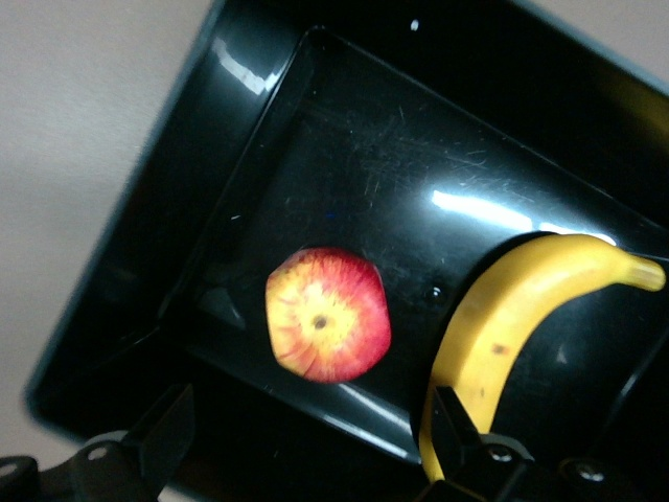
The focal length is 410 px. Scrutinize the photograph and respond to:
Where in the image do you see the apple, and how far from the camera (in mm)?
[327,327], 199 mm

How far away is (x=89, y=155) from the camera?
253mm

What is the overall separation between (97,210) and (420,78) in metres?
0.22

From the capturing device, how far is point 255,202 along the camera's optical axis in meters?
0.26

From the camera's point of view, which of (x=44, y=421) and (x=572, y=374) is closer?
(x=44, y=421)

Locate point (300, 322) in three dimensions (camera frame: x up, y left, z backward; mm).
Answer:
(-32, 18, -196)

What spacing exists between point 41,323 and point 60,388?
0.371ft

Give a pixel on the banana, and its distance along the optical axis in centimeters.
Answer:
(512, 314), 22.6 centimeters

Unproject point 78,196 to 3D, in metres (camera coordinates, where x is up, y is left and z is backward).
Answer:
(0.038, 0.165, -0.256)

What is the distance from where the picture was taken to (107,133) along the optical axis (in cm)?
25.2

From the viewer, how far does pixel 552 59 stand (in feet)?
0.56

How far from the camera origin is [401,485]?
0.26 metres

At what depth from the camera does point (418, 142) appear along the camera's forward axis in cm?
25.3

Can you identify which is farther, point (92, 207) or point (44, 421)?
point (92, 207)

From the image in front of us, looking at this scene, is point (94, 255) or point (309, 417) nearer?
point (94, 255)

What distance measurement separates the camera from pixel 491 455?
104 millimetres

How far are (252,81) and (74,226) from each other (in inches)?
5.92

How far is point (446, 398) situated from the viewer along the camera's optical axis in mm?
136

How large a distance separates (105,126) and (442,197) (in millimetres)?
217
